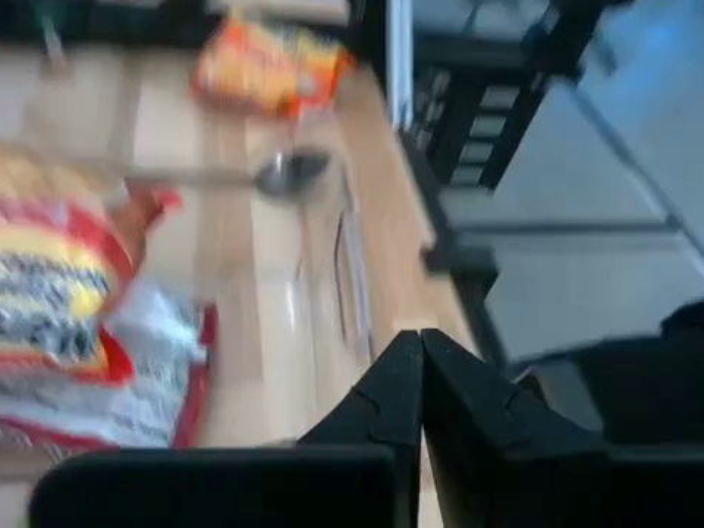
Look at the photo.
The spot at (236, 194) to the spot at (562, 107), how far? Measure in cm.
approximately 219.3cm
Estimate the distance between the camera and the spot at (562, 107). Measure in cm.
approximately 216.7cm
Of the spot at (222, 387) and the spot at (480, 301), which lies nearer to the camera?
the spot at (222, 387)
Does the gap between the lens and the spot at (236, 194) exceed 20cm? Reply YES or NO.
YES
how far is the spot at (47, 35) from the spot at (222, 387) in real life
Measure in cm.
approximately 38.8cm
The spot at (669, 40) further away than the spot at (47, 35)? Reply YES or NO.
YES
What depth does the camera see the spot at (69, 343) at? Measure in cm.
approximately 18.7cm
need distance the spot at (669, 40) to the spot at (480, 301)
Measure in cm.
approximately 362.7cm
